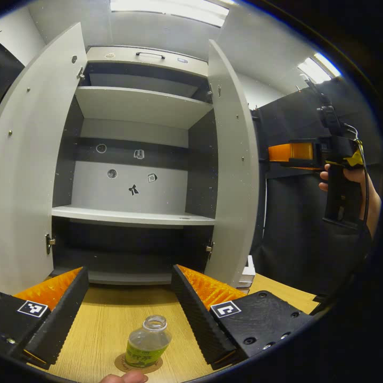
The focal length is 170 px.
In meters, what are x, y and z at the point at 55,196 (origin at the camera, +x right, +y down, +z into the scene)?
(-0.361, 0.015, 0.351)

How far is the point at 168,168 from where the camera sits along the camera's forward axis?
2.346 feet

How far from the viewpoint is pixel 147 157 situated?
2.206 ft

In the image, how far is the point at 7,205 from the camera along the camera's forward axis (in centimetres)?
12.2

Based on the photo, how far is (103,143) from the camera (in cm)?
58.9

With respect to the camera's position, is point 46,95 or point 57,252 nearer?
point 46,95

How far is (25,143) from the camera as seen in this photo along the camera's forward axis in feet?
0.506

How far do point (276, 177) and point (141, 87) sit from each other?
1.067m

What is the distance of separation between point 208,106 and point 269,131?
0.904 meters

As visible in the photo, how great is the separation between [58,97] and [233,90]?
1.520 ft

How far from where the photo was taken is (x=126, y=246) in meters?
0.617

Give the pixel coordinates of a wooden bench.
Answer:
(106,324)

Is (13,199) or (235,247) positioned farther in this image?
(235,247)

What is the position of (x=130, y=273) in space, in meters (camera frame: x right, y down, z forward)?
(-0.158, 0.271, 0.414)

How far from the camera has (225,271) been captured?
39.6 cm

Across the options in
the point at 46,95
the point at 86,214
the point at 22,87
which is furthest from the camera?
the point at 86,214

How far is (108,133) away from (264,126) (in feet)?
3.958

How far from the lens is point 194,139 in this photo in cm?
69.1
